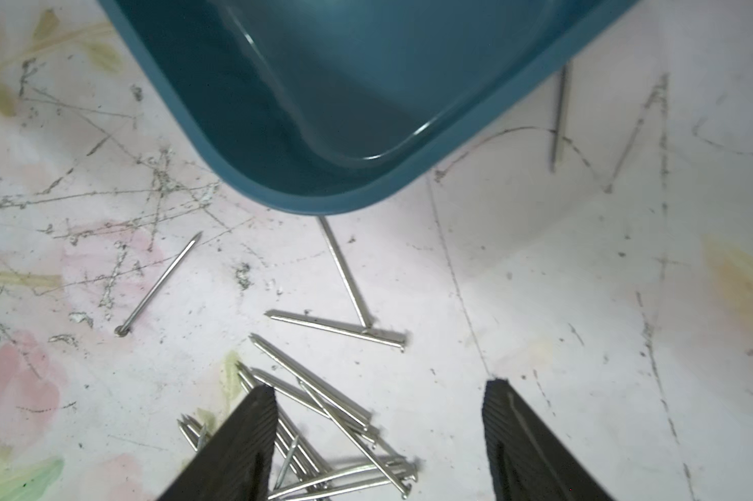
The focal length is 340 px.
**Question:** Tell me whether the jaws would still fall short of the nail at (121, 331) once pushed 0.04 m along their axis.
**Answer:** Yes.

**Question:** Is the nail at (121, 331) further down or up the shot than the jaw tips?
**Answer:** Up.

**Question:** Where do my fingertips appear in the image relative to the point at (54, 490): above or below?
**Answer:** Above.

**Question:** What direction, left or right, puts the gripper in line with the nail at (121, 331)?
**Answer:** Left.

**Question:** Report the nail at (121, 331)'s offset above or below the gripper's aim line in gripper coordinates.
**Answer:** Down: 0.057 m.

